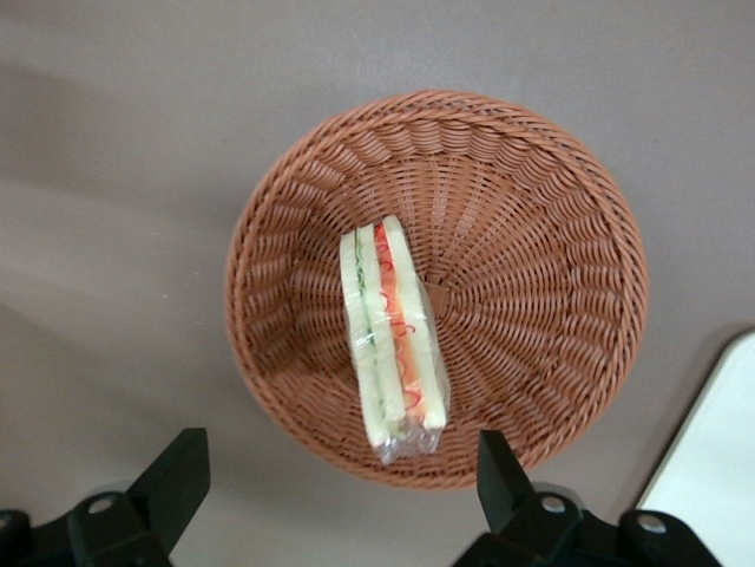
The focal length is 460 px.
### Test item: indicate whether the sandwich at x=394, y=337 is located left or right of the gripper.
right

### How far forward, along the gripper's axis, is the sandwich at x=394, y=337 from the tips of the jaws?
12.1 centimeters

